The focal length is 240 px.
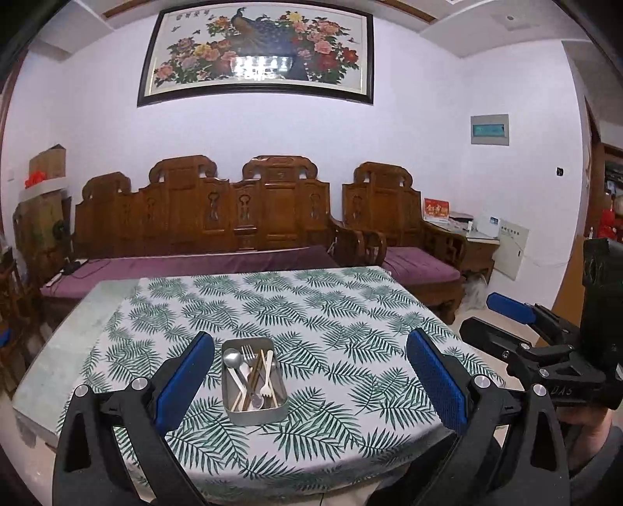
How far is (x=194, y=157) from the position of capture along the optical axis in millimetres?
1393

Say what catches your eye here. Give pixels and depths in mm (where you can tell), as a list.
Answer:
- leafy cloth (351, 311): 760 mm
- spoon (233, 358): 479 mm
- table (70, 343)
- rectangular grey metal tin (258, 416): 358 mm

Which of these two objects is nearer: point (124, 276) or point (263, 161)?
point (124, 276)

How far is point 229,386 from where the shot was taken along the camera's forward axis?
0.450 m

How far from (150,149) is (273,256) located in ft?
4.029

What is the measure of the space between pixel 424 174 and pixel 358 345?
1785mm

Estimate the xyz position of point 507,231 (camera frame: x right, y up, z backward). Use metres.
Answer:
(1.611, 0.271, -1.467)

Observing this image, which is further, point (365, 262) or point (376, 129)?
point (376, 129)

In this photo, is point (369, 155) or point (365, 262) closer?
point (365, 262)

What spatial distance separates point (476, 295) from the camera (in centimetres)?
166.2

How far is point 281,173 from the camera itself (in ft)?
5.150

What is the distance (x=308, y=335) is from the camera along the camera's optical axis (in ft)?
2.108

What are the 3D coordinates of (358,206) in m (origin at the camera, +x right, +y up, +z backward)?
(0.356, 0.432, -1.730)

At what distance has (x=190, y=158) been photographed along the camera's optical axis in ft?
4.554

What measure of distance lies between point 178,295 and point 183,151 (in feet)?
3.803

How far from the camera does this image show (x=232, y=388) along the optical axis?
1.466 ft

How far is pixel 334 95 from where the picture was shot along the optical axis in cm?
144.7

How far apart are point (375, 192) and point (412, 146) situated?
0.566 meters
